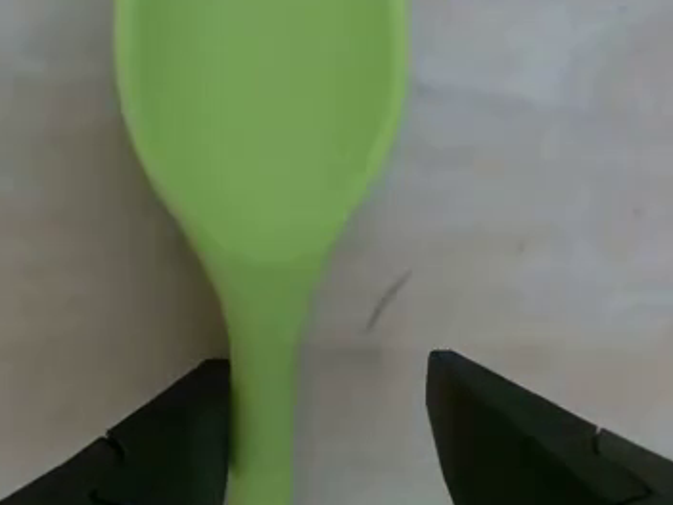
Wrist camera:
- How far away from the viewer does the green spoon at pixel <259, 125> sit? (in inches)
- about 3.4 in
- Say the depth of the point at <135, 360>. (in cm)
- about 8.0 cm
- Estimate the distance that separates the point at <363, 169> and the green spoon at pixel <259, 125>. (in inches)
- about 0.6 in
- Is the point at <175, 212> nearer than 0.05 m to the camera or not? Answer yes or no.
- no
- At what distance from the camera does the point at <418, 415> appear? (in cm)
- about 10.0 cm
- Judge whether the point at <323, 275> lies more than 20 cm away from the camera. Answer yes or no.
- no
